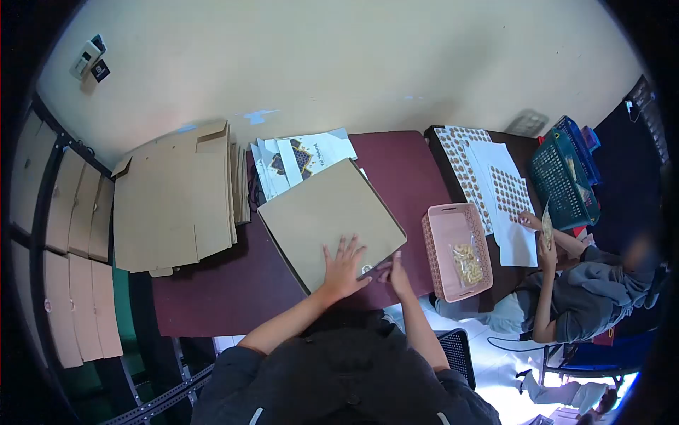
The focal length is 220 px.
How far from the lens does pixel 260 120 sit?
60.7 cm

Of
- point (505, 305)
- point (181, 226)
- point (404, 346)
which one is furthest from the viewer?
point (505, 305)

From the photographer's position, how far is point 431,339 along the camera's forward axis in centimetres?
41.2

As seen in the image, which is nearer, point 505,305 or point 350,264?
point 350,264

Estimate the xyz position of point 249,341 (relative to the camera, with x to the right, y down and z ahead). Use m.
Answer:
(-0.184, 0.248, 0.346)

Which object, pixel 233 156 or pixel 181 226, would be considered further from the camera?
pixel 233 156

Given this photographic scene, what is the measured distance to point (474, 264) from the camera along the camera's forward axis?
2.168ft

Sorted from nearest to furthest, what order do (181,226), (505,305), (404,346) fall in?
(404,346), (181,226), (505,305)

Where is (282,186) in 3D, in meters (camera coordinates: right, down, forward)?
(-0.197, -0.096, 0.681)

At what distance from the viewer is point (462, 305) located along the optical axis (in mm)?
893

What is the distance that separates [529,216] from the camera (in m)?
0.772

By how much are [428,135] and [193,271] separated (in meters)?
1.115

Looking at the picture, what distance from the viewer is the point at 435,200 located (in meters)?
0.776

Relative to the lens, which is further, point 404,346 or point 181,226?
point 181,226

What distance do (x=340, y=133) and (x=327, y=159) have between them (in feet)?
0.400

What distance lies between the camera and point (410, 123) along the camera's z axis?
33.52 inches

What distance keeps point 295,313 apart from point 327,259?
167 millimetres

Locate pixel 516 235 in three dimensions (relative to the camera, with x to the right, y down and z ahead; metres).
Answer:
(0.777, 0.087, 0.740)

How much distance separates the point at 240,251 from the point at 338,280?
1.113 ft

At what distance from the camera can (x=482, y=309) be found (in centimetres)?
68.2

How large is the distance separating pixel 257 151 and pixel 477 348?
218.5 centimetres

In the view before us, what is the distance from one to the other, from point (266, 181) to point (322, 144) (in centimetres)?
23.8

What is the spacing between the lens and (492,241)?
2.317 ft
